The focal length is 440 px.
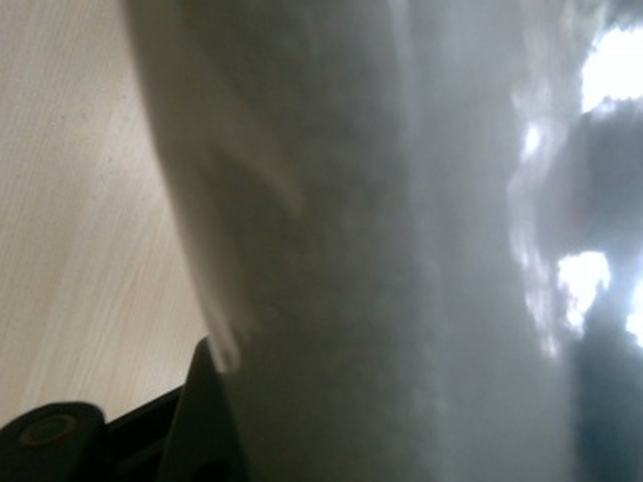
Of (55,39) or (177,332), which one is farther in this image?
(177,332)

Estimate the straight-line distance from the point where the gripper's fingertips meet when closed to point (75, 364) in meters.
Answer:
0.220

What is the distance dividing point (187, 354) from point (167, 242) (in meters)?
0.136

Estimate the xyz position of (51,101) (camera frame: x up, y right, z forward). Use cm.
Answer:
(5.7, -11.0, 18.8)

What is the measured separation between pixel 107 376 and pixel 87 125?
0.534 feet

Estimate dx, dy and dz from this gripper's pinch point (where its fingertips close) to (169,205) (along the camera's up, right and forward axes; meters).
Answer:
(0.032, -0.118, 0.187)

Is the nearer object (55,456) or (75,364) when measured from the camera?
(55,456)

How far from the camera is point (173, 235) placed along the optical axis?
1.030 ft

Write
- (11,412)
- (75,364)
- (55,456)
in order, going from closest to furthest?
(55,456) < (11,412) < (75,364)

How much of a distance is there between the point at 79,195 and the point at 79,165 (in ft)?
0.049

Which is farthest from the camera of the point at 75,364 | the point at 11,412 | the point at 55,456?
the point at 75,364

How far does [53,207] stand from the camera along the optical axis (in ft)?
0.674

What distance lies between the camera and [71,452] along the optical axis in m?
0.055

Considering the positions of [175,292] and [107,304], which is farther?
[175,292]

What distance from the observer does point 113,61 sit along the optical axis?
0.695 feet

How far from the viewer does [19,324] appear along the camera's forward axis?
20.7cm

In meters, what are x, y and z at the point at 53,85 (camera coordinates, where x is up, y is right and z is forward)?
(0.063, -0.108, 0.186)

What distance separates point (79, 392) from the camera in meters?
0.265

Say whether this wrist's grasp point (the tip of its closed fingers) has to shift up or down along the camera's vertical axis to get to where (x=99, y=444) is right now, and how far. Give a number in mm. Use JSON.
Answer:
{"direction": "down", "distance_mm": 18}

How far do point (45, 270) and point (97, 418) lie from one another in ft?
0.591

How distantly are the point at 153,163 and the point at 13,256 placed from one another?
0.096 m

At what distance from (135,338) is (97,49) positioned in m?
0.187

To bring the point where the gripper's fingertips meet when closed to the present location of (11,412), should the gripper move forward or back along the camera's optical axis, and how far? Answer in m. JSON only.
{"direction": "forward", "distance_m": 0.108}

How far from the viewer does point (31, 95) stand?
0.583ft

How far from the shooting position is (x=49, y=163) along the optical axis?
196 mm

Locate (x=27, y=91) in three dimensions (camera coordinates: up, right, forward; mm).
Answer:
(57, -112, 176)

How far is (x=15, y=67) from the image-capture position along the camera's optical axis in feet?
0.552
